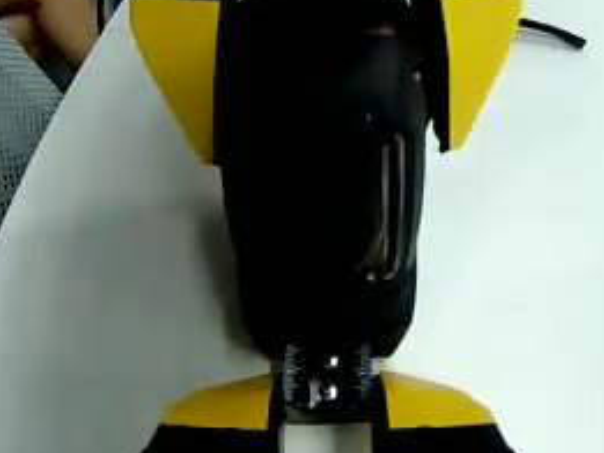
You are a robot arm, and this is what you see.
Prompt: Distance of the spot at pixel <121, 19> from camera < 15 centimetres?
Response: No

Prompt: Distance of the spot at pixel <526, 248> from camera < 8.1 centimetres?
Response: No

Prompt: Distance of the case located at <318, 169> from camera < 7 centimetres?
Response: No

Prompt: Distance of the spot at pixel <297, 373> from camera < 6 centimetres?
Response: No

